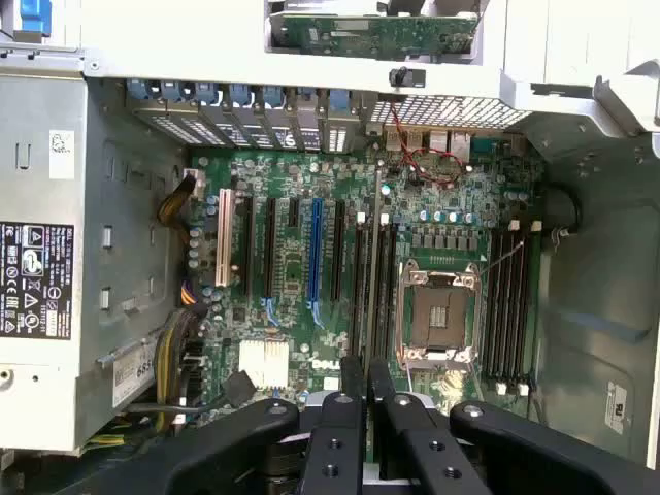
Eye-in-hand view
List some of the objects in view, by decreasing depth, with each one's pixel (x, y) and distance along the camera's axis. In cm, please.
1. green computer motherboard: [300, 263]; 36.9 cm
2. white heat sink: [266, 363]; 36.3 cm
3. red wire: [407, 159]; 36.3 cm
4. blue plastic part: [318, 204]; 36.0 cm
5. green circuit board: [266, 300]; 35.6 cm
6. blue plastic part: [267, 303]; 35.5 cm
7. green circuit board: [376, 37]; 33.0 cm
8. black yellow cable bundle: [167, 215]; 29.8 cm
9. black yellow cable bundle: [183, 323]; 29.1 cm
10. blue plastic part: [306, 93]; 25.1 cm
11. blue plastic part: [339, 99]; 24.4 cm
12. blue plastic part: [240, 95]; 24.3 cm
13. blue plastic part: [171, 91]; 24.3 cm
14. blue plastic part: [207, 93]; 24.3 cm
15. blue plastic part: [273, 96]; 24.2 cm
16. blue plastic part: [138, 89]; 24.2 cm

